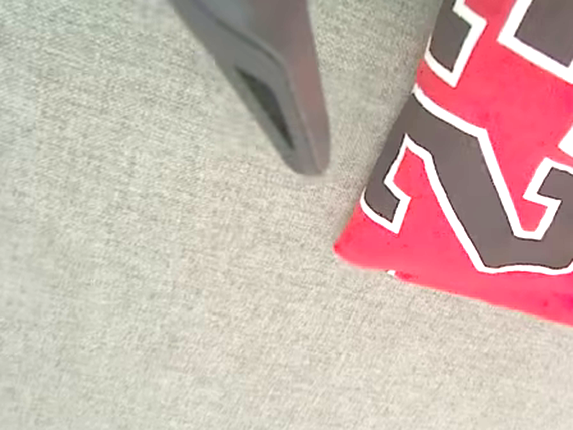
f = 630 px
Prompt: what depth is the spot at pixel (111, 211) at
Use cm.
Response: 20.1cm

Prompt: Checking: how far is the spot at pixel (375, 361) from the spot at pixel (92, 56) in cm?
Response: 13.3cm

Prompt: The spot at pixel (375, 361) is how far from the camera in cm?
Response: 23.2cm

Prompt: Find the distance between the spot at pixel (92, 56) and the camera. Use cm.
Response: 17.7cm

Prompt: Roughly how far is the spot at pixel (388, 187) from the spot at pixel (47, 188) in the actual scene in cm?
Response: 9.4cm

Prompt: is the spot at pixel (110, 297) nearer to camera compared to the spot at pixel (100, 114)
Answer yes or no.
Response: No

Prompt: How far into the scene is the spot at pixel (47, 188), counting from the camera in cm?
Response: 19.8cm

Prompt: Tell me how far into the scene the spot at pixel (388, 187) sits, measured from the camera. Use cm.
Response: 17.7cm

